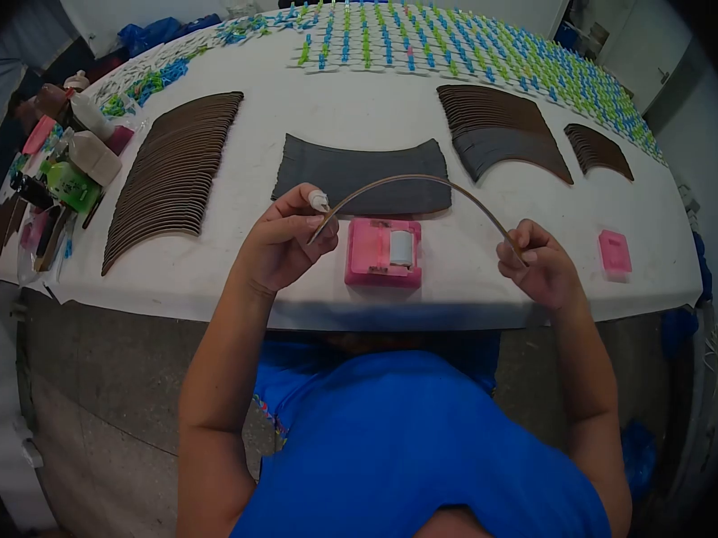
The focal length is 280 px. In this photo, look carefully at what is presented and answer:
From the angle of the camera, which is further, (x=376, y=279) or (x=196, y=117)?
(x=196, y=117)

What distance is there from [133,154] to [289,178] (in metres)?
0.502

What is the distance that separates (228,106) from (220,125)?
0.216ft

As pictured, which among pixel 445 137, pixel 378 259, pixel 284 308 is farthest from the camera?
pixel 445 137

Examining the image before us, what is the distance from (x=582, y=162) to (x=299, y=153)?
0.694 metres

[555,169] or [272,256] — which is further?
[555,169]

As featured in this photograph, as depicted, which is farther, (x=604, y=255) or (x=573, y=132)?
(x=573, y=132)

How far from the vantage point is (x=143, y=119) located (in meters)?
0.547

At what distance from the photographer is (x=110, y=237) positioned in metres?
0.430

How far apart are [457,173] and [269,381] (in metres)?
0.535

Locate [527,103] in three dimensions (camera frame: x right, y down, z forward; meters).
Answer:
(0.466, -0.451, 0.544)

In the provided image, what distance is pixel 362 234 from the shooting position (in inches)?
15.80

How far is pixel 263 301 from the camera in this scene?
30.8cm

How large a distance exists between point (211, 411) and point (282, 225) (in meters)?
0.232

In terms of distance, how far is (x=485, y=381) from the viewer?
50.7 centimetres

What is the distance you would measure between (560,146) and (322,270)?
2.125 ft

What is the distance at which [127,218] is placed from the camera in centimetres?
44.1

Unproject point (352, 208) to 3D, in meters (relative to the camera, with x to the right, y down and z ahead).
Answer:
(-0.011, -0.099, 0.445)

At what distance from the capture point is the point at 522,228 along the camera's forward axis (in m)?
0.290

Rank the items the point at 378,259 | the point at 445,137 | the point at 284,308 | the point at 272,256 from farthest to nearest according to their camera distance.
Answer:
the point at 445,137
the point at 284,308
the point at 378,259
the point at 272,256

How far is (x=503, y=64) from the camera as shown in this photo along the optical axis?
0.596 metres

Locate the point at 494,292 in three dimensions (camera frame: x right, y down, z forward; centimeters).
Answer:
(22.3, 3.7, 41.3)

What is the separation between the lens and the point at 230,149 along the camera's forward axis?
0.490 meters
